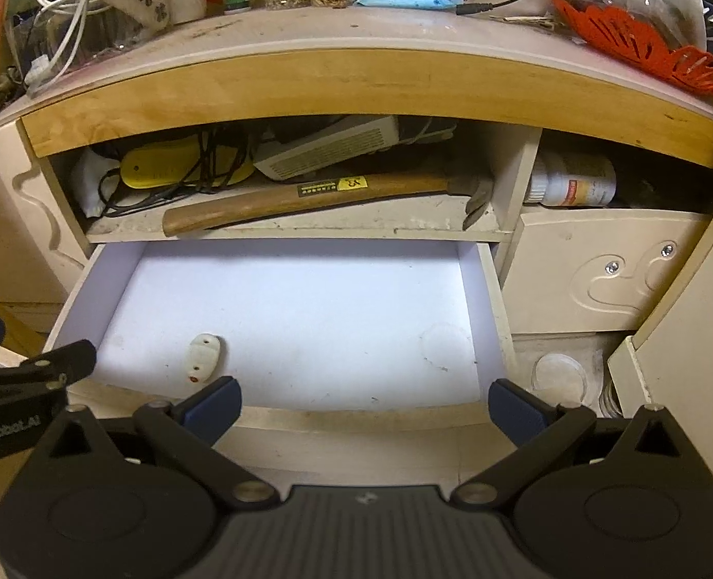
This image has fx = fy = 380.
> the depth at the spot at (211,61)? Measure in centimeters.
approx. 21.6 centimeters
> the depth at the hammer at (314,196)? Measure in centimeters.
approx. 34.8 centimeters
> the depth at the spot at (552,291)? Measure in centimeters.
approx. 36.0 centimeters
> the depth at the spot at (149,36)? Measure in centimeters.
approx. 31.7 centimeters
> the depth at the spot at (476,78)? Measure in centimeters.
approx. 22.1 centimeters
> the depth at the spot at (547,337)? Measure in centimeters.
approx. 46.4 centimeters
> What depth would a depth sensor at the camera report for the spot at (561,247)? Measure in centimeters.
approx. 31.4 centimeters
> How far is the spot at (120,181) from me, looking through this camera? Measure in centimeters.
approx. 39.2 centimeters
